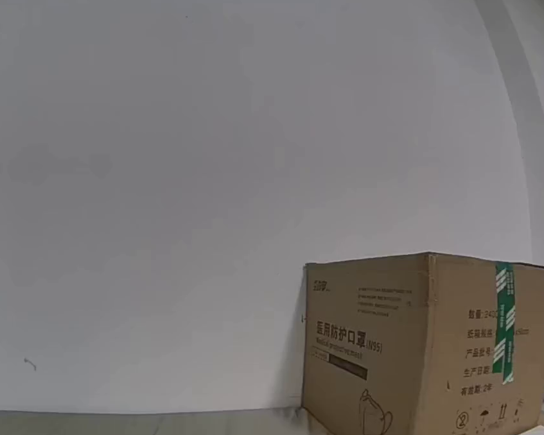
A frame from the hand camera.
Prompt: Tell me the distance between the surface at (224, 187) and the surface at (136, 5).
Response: Approximately 0.82 meters

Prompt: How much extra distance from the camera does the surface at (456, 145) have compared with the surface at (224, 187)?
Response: Approximately 0.35 meters

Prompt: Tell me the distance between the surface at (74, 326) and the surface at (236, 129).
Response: Approximately 0.85 meters

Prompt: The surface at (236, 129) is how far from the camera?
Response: Approximately 1.25 meters

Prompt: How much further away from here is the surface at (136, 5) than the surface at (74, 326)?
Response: Approximately 0.28 meters

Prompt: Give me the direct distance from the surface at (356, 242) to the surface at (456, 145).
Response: Approximately 0.73 meters

